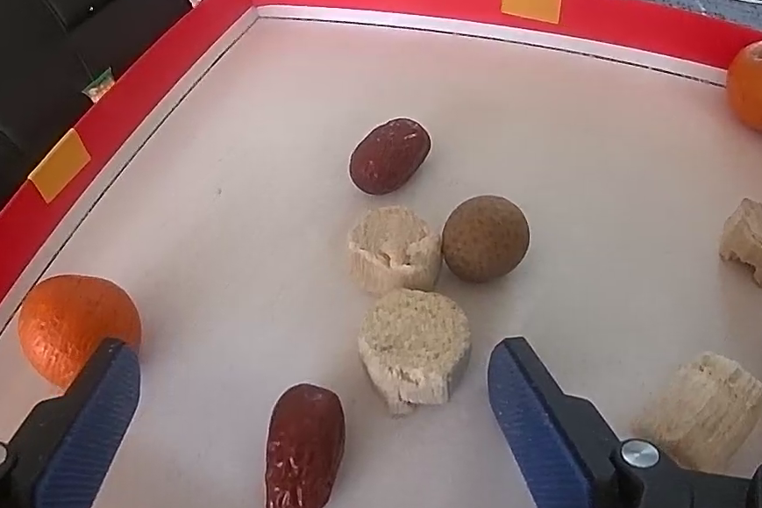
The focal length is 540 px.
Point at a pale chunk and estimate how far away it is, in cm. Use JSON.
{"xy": [394, 251], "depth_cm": 13.0}
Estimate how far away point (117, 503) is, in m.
0.112
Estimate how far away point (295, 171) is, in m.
0.175
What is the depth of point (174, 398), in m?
0.129
